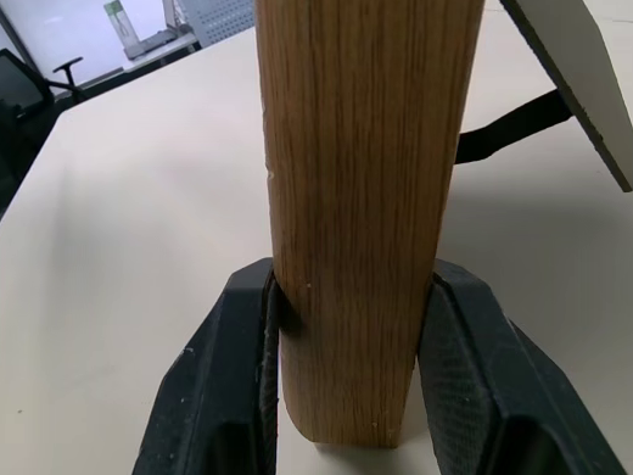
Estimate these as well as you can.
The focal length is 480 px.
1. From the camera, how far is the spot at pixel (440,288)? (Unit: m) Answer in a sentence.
Seen from the camera, the spot at pixel (440,288) lies at a depth of 0.079 metres.
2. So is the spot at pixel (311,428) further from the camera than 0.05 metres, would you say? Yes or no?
yes
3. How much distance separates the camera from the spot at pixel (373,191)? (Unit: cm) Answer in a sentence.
The spot at pixel (373,191) is at a depth of 7.1 centimetres.
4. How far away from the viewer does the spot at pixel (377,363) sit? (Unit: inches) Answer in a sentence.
The camera is separated from the spot at pixel (377,363) by 3.6 inches.
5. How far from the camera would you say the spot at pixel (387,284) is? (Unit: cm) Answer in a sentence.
From the viewpoint of this photo, the spot at pixel (387,284) is 8.0 centimetres away.
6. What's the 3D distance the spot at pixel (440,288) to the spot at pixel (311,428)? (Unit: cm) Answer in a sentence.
Measured point to point, the spot at pixel (440,288) and the spot at pixel (311,428) are 5.1 centimetres apart.
